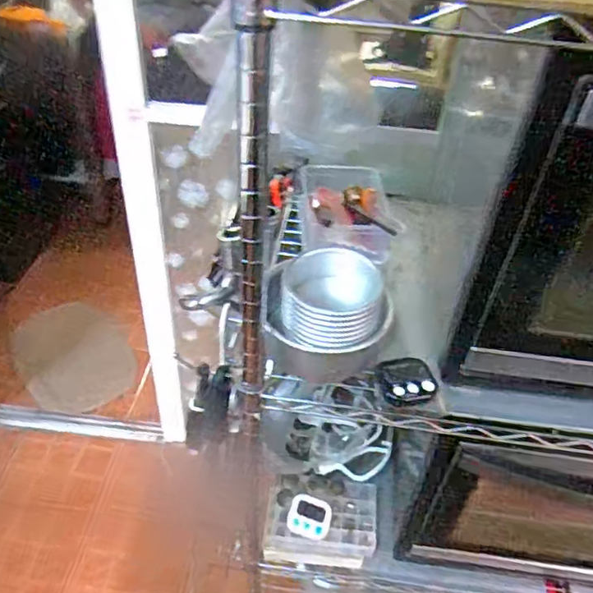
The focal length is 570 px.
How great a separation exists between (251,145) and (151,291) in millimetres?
1032

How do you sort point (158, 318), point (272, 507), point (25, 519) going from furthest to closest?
point (25, 519) > point (158, 318) > point (272, 507)

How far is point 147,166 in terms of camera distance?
3.932ft

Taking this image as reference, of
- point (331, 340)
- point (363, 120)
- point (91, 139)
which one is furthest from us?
point (91, 139)

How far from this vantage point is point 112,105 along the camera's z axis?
3.634 feet

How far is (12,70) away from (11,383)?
3.923 ft

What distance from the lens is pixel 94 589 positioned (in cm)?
154.9

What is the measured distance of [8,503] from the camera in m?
1.70

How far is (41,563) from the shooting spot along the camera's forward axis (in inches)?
63.49

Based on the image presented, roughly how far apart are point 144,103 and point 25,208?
1.62m

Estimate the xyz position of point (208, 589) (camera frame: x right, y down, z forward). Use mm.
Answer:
(-236, 784, 1527)

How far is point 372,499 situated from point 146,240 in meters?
0.76

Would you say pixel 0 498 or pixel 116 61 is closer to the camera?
pixel 116 61

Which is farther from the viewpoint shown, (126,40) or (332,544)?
(126,40)

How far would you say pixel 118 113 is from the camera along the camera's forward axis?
43.75 inches

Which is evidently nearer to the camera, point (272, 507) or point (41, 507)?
point (272, 507)

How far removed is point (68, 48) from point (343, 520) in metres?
2.17

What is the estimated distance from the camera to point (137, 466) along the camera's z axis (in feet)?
5.69

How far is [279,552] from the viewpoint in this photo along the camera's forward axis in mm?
947

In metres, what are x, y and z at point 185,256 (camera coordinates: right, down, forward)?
(-0.264, -0.095, 1.351)

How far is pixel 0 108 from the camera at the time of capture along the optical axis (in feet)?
7.25

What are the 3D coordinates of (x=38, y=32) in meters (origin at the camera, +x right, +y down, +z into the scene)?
(-0.998, -1.021, 2.197)

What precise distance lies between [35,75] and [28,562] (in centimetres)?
177.3
